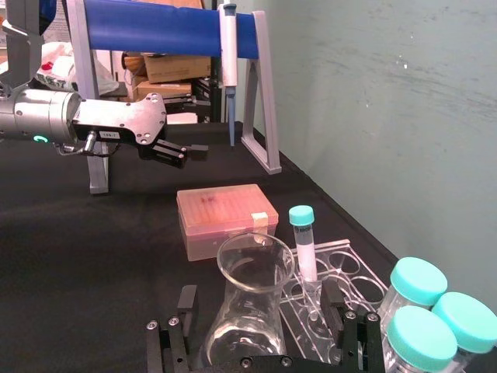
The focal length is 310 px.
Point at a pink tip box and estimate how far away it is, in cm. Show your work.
Location: (214, 214)
Opposite edges: (181, 226), (276, 211)
Apparent span = √((276 − 181)² + (226 − 211)²) = 96 px
True span ≈ 12.0 cm
Depth = focal length × true span / apparent span = 310 × 12.0 / 96 = 38.8 cm
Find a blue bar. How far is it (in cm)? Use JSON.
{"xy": [121, 25], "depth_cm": 43.5}
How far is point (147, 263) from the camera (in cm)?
36.4
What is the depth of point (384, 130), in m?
0.741
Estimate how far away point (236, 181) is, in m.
0.554
